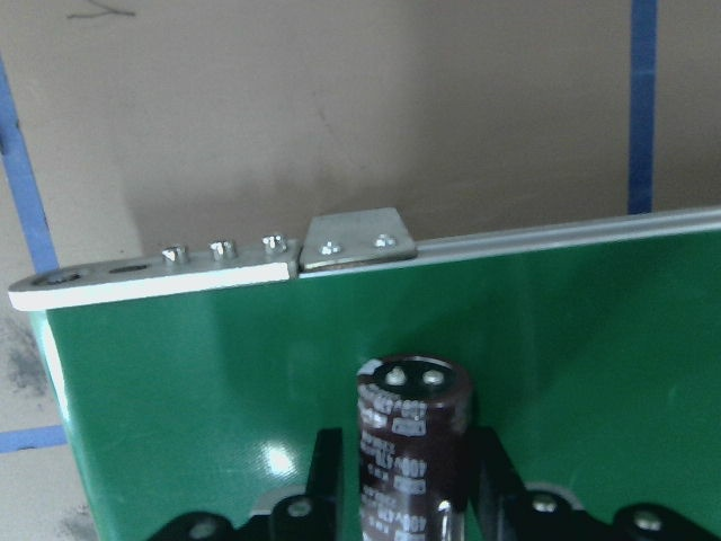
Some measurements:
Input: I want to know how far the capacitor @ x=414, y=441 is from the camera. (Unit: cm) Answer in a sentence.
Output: In this image, the depth of the capacitor @ x=414, y=441 is roughly 13.1 cm.
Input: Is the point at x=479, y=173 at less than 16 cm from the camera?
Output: No.
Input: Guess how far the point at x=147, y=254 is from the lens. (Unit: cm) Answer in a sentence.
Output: In camera coordinates, the point at x=147, y=254 has a depth of 21.2 cm.
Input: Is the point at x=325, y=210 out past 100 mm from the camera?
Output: Yes.
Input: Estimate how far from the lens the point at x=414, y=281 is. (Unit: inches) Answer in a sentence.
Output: Looking through the camera, the point at x=414, y=281 is about 5.8 in away.
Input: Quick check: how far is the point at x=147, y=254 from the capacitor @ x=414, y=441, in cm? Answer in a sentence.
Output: The point at x=147, y=254 and the capacitor @ x=414, y=441 are 13.9 cm apart.
